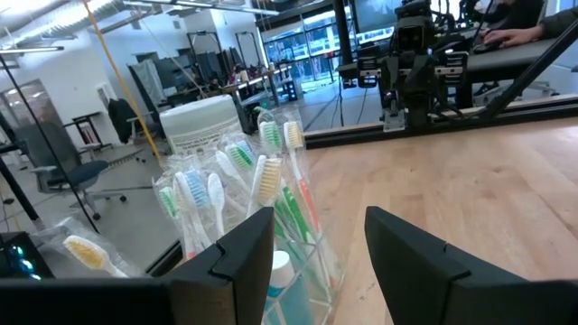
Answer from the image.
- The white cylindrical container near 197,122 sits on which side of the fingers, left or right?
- Left, as far as I can tell.
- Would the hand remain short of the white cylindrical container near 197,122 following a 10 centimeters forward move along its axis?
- Yes
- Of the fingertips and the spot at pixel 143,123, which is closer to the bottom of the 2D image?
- The fingertips are closer to the bottom edge than the spot at pixel 143,123.
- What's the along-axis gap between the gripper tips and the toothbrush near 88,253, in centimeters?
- 6.6 centimeters forward.
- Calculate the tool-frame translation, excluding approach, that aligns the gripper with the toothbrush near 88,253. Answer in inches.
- Move 5.8 inches to the left and 2.6 inches down.
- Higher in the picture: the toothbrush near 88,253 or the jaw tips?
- In the picture, the jaw tips appear higher than the toothbrush near 88,253.
